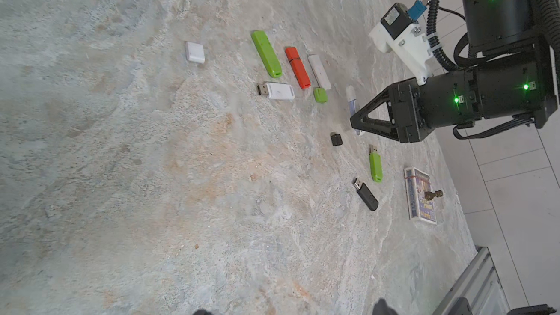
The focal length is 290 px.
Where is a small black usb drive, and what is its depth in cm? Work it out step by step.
Pixel: (367, 197)
Edges: (354, 179), (376, 208)
Span in the image = √((376 - 354)² + (208 - 179)²) = 36 px
Real span ≈ 5.3 cm
Depth = focal length · real span / span in the image = 290 · 5.3 / 36 = 42.7 cm
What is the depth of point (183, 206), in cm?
24.1
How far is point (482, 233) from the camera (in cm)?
67.9
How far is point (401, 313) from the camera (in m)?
0.398
